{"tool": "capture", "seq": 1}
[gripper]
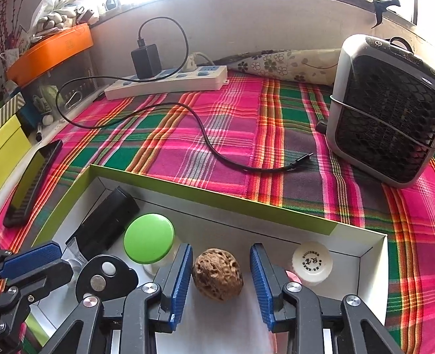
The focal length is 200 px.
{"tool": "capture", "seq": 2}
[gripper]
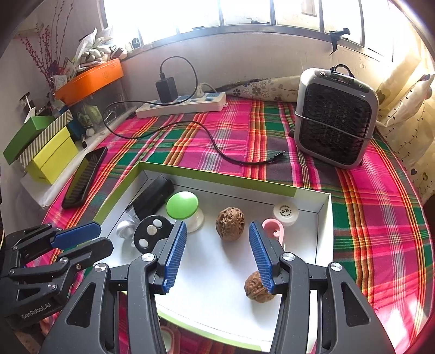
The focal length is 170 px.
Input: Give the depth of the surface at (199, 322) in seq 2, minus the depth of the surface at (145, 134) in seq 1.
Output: -13.4 centimeters.
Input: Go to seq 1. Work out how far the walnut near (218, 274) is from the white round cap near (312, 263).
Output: 5.6 centimeters.
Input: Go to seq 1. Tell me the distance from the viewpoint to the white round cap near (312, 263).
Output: 10.1 centimeters.
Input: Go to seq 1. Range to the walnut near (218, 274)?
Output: 9.8 centimeters.
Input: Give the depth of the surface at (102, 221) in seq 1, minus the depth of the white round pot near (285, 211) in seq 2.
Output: -2.5 centimeters.
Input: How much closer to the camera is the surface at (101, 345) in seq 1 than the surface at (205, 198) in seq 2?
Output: 15.4 centimeters.
